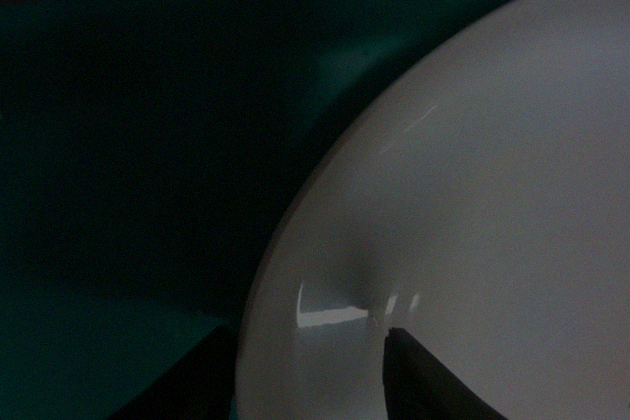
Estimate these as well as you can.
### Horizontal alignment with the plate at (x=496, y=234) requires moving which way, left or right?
right

